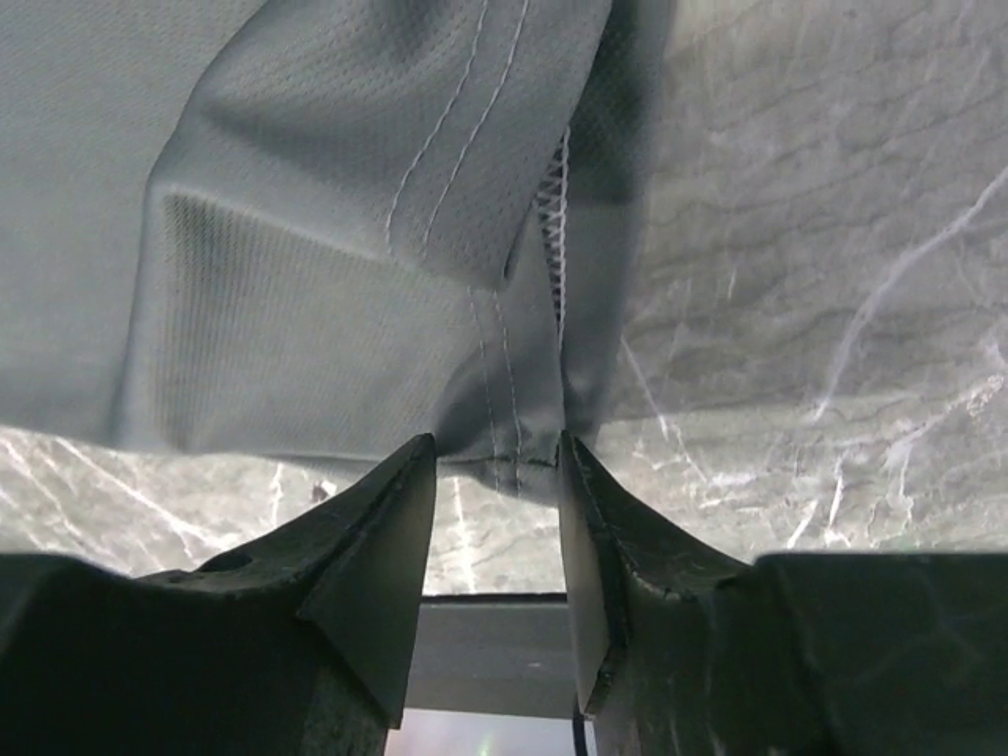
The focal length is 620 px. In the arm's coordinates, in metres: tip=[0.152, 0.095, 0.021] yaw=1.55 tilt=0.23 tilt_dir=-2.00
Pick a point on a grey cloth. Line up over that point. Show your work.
Grey cloth: at (312, 232)
Spot straight below the gripper: (505, 418)
Offset right in the image ≈ -0.033 m
Offset up in the image ≈ 0.056 m
Image right, in the arm's axes = (cos(yaw), sin(yaw)) = (cos(1.55), sin(1.55)) = (0.021, 1.000)
Image up, in the arm's axes = (-sin(yaw), cos(yaw)) = (-1.000, 0.021)
Move = offset right · image right + offset up · image up = -0.033 · (0.021, 1.000) + 0.056 · (-1.000, 0.021) = (-0.057, -0.032) m
Goal = tip + move = (0.152, 0.095) + (-0.057, -0.032) = (0.095, 0.063) m
Length of the move = √((-0.057)² + (-0.032)²) = 0.065 m
Lined up already (within 0.02 m)? 0.065 ≥ 0.02, so no
